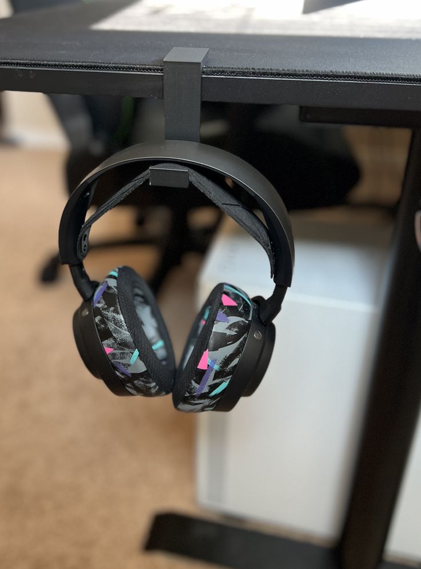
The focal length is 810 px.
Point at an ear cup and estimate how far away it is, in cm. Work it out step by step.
Location: (213, 349)
Edges: (189, 410), (237, 287)
Span in the image = sqrt((237 - 189)^2 + (410 - 287)^2) = 132 px
Physical span ≈ 10.1 cm
Depth = focal length * physical span / span in the image = 810 * 10.1 / 132 = 62.0 cm
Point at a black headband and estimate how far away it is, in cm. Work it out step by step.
Location: (203, 183)
Edges: (69, 201), (287, 214)
Span in the image = sqrt((287 - 69)^2 + (214 - 201)^2) = 218 px
Physical span ≈ 15.7 cm
Depth = focal length * physical span / span in the image = 810 * 15.7 / 218 = 58.3 cm
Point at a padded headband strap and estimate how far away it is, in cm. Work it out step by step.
Location: (207, 191)
Edges: (98, 208), (255, 215)
Span in the image = sqrt((255 - 98)^2 + (215 - 208)^2) = 157 px
Physical span ≈ 11.3 cm
Depth = focal length * physical span / span in the image = 810 * 11.3 / 157 = 58.3 cm
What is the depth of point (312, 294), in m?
0.822
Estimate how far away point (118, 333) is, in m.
0.624
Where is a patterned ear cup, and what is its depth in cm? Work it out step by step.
Location: (134, 334)
Edges: (112, 271), (155, 394)
Span in the image = sqrt((155 - 112)^2 + (394 - 271)^2) = 130 px
Physical span ≈ 10.3 cm
Depth = focal length * physical span / span in the image = 810 * 10.3 / 130 = 64.2 cm
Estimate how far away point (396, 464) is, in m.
0.814
